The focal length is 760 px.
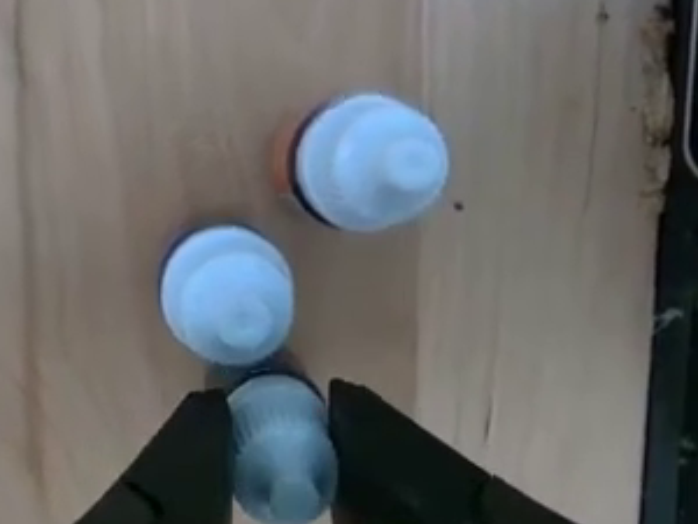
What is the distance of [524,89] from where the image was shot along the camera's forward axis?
13.8cm

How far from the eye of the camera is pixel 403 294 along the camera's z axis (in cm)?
13.9

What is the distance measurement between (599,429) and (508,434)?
18 millimetres

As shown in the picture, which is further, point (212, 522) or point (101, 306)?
point (101, 306)

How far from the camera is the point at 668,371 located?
154mm

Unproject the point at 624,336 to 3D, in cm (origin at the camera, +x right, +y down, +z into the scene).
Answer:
(4.9, 1.4, 15.0)

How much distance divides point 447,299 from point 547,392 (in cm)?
2.7

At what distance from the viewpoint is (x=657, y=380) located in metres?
0.15

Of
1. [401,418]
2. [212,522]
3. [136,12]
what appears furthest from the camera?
[136,12]

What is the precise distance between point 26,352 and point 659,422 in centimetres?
11.9

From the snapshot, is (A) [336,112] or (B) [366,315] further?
(B) [366,315]

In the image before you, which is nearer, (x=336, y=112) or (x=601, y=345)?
(x=336, y=112)

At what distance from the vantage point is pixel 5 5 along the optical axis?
11.4cm

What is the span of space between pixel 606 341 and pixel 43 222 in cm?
10.4

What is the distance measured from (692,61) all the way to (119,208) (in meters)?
0.10

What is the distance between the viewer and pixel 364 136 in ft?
0.30

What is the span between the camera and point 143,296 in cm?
12.7

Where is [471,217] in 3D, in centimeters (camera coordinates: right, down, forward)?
(2.1, -0.8, 13.9)

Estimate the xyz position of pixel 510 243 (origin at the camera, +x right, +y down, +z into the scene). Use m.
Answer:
(0.028, -0.003, 0.142)

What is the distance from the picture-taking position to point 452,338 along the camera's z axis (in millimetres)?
142

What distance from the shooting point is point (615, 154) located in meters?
0.14

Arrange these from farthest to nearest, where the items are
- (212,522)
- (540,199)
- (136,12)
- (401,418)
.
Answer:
(540,199), (136,12), (401,418), (212,522)
